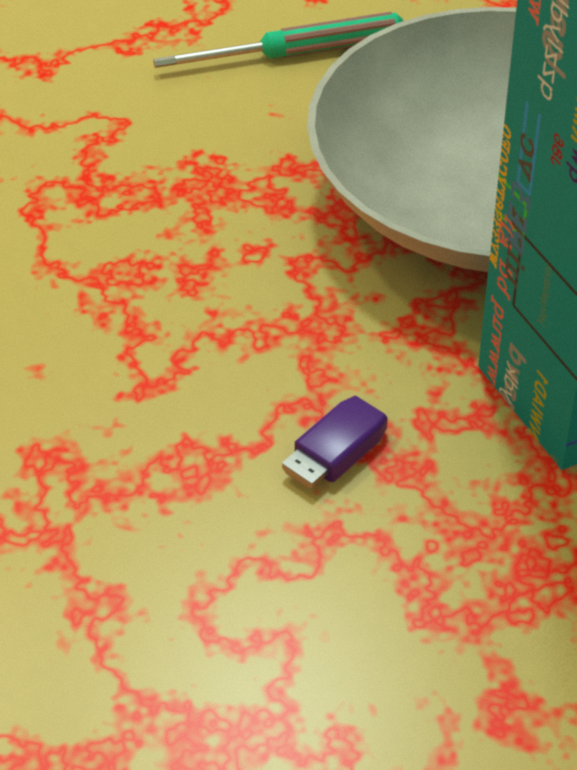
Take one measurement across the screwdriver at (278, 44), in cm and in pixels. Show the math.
Real size ≈ 1.1 cm
Opposite edges: (276, 31), (280, 56)
Size in the image = √((280 − 276)² + (56 − 31)²) = 25 px
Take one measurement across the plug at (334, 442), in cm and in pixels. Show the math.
Real size ≈ 2.0 cm
Opposite edges: (316, 422), (353, 463)
Size in the image = √((353 − 316)² + (463 − 422)²) = 55 px
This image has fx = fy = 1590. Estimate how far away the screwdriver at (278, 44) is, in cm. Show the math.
Depth = focal length × real size / size in the image = 1590 × 1.1 / 25 = 70.0 cm
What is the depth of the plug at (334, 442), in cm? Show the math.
Depth = focal length × real size / size in the image = 1590 × 2.0 / 55 = 57.8 cm
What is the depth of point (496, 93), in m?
0.696
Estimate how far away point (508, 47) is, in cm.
69.6
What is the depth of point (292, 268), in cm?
63.8
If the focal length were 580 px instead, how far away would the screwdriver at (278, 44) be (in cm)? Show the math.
Depth = focal length × real size / size in the image = 580 × 1.1 / 25 = 25.5 cm
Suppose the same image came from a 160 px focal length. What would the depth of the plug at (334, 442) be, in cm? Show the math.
Depth = focal length × real size / size in the image = 160 × 2.0 / 55 = 5.8 cm
